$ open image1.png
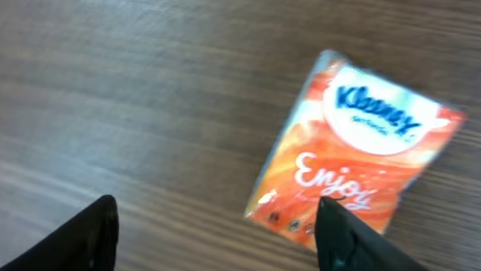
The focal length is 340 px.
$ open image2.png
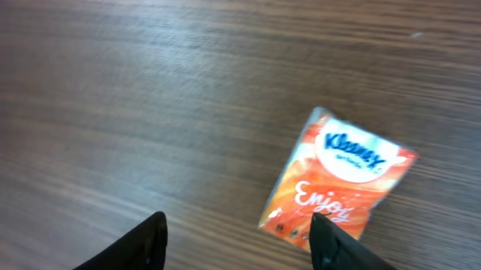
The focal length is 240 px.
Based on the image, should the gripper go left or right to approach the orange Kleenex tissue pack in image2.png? right
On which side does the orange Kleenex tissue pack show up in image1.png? right
